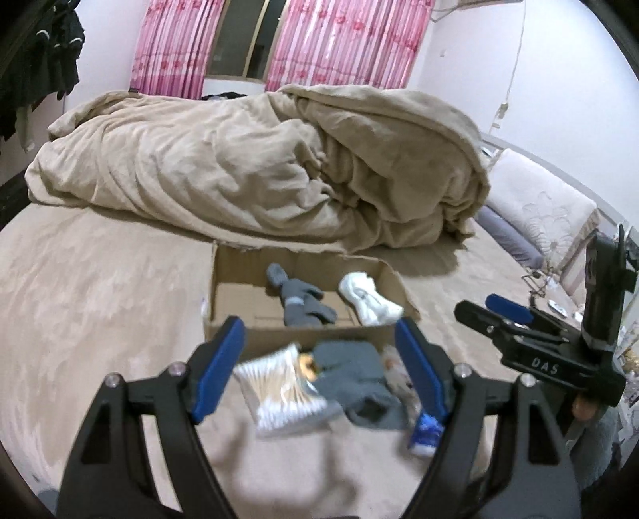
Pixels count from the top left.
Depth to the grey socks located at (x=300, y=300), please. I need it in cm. roughly 30.4 centimetres
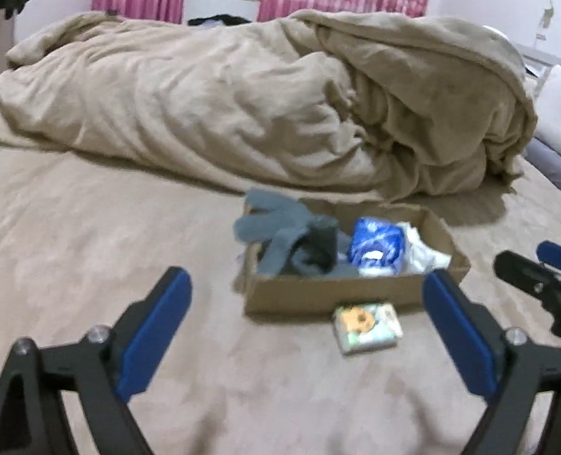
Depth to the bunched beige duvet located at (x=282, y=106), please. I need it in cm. roughly 41.1 centimetres
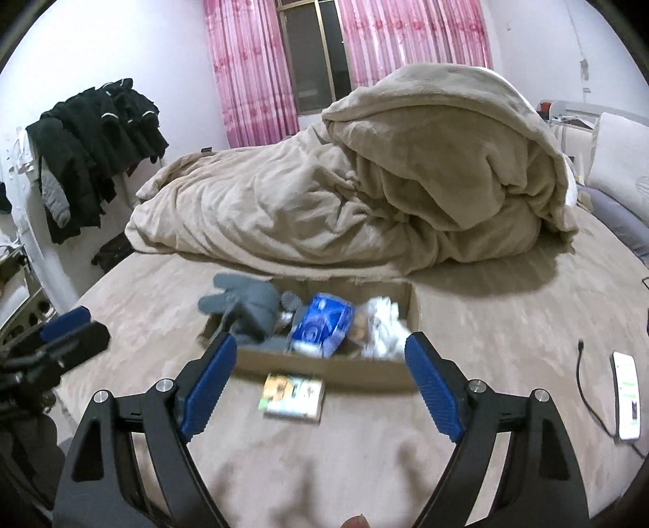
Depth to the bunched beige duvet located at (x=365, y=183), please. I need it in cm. roughly 41.0 centimetres
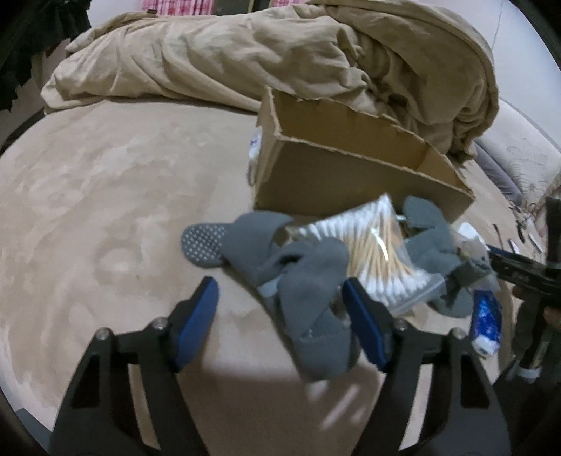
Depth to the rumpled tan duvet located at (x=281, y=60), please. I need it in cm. roughly 25.6 centimetres
